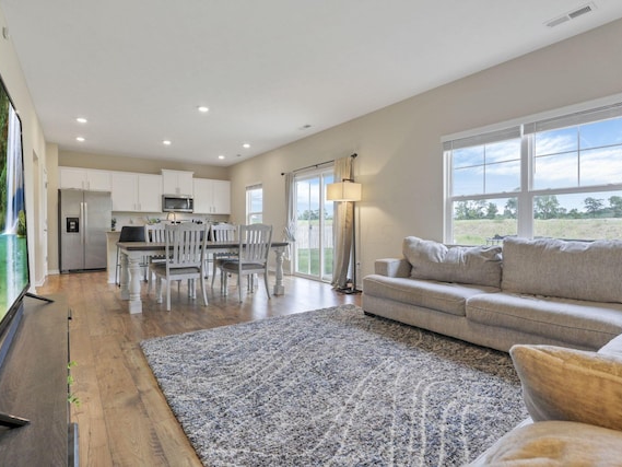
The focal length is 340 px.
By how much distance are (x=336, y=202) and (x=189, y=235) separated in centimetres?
230

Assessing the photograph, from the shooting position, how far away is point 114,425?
172 centimetres

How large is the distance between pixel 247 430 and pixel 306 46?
9.77ft

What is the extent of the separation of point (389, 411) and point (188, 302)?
3157mm

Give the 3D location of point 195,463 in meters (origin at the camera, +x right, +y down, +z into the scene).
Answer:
(-0.48, 0.95, 1.45)

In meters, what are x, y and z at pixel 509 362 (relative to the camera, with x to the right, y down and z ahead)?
(1.39, 0.90, 2.35)

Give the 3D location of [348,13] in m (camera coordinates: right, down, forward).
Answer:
(0.28, -1.66, 2.59)

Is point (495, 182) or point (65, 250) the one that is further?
point (65, 250)

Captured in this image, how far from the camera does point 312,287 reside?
5343mm

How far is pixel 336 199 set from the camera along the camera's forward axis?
4.79 m

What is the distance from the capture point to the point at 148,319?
3527mm

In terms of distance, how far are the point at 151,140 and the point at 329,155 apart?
3.39 meters

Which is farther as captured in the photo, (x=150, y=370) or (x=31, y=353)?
(x=150, y=370)

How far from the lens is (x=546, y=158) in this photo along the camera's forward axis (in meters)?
3.11

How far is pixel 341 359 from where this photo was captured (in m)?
2.46

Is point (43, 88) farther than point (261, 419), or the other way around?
point (43, 88)

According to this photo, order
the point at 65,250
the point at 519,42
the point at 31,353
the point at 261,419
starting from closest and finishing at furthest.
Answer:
the point at 31,353 < the point at 261,419 < the point at 519,42 < the point at 65,250

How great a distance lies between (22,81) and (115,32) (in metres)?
1.53

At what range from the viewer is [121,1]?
2.51m

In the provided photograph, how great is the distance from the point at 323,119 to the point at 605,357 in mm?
4976

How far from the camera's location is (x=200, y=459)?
1.45 metres

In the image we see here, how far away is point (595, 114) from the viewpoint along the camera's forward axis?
2.75m

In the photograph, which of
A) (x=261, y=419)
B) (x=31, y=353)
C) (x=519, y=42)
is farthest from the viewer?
(x=519, y=42)
